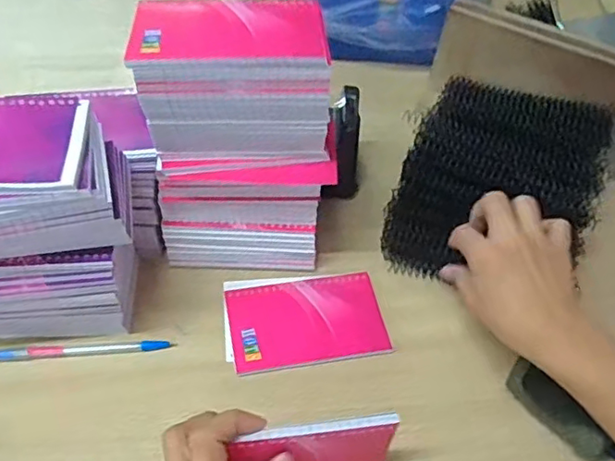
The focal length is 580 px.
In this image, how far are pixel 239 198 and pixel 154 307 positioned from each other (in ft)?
0.401

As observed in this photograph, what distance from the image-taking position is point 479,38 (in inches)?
25.53

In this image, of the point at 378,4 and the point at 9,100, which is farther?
the point at 378,4

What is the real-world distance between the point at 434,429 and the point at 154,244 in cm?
28.1

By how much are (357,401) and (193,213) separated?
20.6cm

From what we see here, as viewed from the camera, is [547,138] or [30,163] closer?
[30,163]

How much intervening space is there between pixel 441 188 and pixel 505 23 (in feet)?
0.720

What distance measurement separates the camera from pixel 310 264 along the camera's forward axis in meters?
0.531

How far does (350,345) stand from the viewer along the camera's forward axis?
0.478m

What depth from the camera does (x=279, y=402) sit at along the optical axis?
45.0cm

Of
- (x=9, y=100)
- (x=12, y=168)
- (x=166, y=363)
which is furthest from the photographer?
(x=166, y=363)

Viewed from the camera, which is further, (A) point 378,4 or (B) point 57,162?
(A) point 378,4

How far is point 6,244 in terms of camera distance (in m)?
0.373

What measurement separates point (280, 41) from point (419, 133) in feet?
0.653

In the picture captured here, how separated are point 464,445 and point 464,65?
0.426 metres

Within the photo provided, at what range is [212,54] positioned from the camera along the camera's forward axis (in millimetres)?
388

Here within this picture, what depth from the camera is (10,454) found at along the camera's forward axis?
40.5 cm

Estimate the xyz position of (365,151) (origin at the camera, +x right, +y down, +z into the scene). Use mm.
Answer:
(61, -84, 623)

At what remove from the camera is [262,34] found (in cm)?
40.2

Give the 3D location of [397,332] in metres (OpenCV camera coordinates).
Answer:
(0.077, 0.088, 0.498)

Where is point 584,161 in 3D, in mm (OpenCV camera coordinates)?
(258, -64, 554)

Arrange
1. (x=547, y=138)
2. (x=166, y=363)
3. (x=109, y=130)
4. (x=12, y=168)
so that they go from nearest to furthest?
1. (x=12, y=168)
2. (x=166, y=363)
3. (x=109, y=130)
4. (x=547, y=138)

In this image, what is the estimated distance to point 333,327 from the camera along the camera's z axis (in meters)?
0.489
